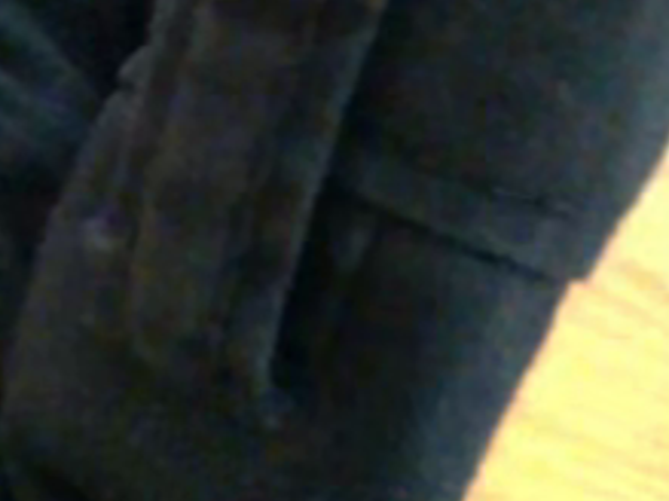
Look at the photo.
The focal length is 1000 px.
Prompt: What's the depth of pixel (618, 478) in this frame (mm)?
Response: 406

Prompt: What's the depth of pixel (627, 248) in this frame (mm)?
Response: 449

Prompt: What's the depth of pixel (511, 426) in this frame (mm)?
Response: 391

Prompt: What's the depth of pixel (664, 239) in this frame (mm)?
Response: 461

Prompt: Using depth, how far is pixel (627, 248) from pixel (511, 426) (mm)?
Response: 103

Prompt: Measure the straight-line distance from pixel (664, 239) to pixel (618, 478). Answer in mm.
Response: 109

